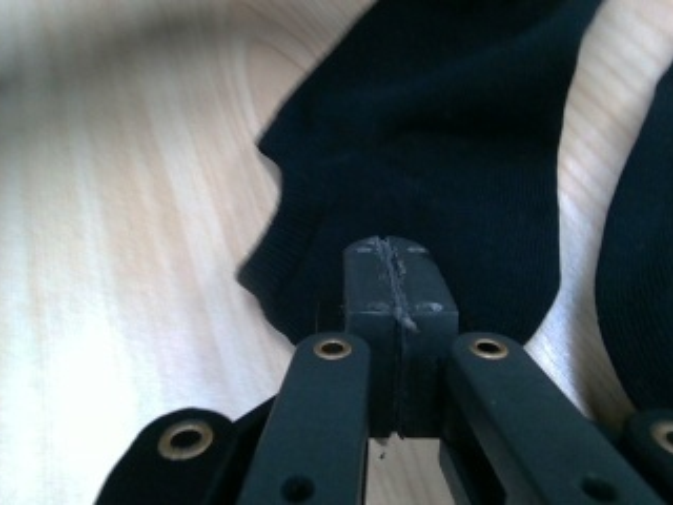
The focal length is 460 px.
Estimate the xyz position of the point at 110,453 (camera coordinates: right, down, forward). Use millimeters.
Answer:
(-58, 51, 117)

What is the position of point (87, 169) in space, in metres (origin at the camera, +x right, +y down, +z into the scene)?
(-0.089, -0.030, 0.165)

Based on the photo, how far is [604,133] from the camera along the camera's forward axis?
4.87 inches

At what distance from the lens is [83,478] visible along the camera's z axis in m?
0.12

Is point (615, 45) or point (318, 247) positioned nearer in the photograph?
point (318, 247)

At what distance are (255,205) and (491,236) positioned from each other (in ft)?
0.24

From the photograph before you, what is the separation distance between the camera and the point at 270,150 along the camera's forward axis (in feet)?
0.48

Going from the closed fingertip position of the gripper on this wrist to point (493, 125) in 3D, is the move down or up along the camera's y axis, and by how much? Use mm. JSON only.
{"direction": "up", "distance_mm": 38}

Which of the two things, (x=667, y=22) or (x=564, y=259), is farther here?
(x=667, y=22)

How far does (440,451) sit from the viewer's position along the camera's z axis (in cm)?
7.9

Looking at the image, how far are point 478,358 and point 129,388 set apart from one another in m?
0.10

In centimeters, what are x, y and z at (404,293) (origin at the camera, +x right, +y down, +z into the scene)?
(1.2, 0.7, 7.9)

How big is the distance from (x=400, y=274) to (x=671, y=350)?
0.05m

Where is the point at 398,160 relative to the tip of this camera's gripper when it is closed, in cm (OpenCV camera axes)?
(0.5, -3.0, 0.5)

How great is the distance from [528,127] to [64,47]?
0.660ft

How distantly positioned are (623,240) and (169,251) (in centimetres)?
12.5

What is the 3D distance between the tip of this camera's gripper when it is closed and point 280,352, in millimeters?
31

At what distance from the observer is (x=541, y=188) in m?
0.10

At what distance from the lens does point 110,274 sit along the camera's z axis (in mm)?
142

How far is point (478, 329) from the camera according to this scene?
3.47 inches

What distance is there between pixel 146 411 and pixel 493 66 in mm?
129

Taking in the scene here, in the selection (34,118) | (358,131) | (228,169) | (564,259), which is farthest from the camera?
(34,118)

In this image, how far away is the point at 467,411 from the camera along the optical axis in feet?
0.21

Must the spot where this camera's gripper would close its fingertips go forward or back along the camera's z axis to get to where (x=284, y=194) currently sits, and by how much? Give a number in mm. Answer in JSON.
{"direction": "forward", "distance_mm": 18}

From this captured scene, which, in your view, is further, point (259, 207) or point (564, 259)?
point (259, 207)

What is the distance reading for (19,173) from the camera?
17.3 cm

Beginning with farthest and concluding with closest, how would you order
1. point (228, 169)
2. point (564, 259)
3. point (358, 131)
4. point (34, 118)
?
point (34, 118), point (228, 169), point (358, 131), point (564, 259)
